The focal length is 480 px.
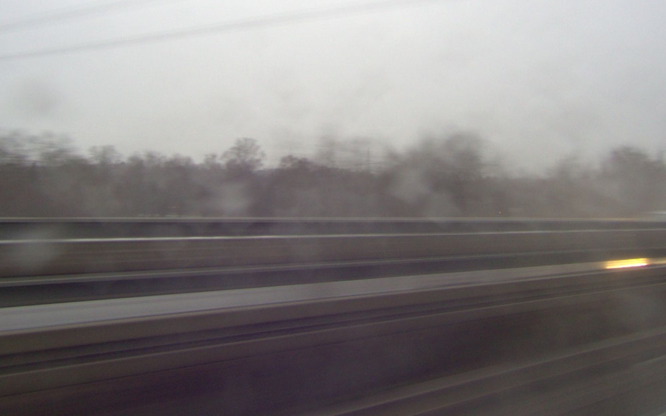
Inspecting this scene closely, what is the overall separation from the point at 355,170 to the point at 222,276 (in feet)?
73.3

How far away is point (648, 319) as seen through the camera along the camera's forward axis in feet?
20.4

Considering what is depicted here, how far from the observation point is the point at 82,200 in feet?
11.3

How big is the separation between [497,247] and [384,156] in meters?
29.8

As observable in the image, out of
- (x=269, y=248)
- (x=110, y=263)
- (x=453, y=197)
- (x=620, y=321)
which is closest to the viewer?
(x=110, y=263)

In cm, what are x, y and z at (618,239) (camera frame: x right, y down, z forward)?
(343, 36, 627)

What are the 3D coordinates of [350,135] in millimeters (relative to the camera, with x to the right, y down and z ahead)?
(936, -3949, 27568)

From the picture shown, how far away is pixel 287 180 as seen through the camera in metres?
28.4

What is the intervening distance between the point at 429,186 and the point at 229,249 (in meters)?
27.3

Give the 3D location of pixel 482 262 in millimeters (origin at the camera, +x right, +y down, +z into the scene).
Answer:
(1989, 695, 6765)

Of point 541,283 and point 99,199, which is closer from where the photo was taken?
point 99,199

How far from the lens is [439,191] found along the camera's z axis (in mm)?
31959

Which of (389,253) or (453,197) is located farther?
(453,197)

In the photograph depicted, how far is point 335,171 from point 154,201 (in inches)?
844

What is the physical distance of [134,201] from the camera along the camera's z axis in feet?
13.0

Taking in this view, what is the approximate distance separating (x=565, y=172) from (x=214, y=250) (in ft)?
132

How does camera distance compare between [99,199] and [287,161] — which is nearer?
[99,199]

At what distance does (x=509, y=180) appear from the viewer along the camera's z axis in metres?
35.4

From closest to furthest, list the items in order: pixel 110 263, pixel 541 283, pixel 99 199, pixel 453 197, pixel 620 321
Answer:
pixel 110 263 < pixel 99 199 < pixel 541 283 < pixel 620 321 < pixel 453 197

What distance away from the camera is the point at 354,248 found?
3.77 m

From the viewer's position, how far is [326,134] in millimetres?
25777

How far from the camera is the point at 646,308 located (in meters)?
6.55

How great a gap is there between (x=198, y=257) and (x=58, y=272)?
0.82 m
